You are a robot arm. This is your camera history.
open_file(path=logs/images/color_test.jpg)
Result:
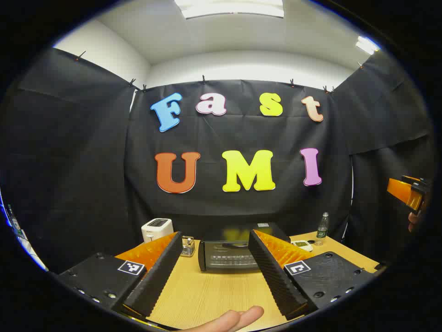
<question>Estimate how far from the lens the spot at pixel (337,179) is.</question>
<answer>about 795 millimetres</answer>
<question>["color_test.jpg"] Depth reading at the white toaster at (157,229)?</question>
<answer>about 563 millimetres</answer>
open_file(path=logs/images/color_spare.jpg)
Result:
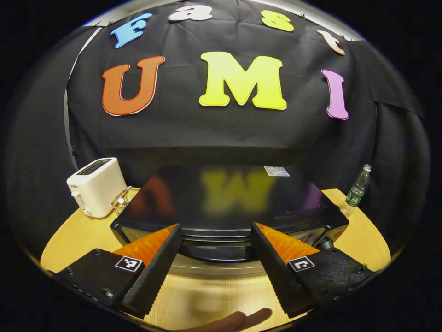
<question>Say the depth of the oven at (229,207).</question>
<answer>about 169 millimetres</answer>
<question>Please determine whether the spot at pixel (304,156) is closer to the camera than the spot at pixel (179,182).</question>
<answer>no</answer>
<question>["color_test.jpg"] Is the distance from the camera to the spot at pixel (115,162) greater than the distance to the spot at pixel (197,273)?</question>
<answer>yes</answer>
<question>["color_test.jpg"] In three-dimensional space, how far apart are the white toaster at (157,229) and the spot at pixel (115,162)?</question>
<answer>about 576 millimetres</answer>
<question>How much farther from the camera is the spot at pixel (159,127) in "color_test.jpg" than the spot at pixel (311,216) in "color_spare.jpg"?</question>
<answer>794 millimetres</answer>
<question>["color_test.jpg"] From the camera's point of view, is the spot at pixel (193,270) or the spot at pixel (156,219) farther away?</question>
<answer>the spot at pixel (156,219)</answer>
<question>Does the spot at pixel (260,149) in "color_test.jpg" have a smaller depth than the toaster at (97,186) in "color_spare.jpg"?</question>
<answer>no</answer>
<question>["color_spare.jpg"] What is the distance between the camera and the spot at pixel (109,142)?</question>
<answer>about 478 millimetres</answer>
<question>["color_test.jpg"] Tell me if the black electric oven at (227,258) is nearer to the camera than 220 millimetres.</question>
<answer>no</answer>
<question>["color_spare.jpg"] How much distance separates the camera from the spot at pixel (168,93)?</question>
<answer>about 446 millimetres</answer>
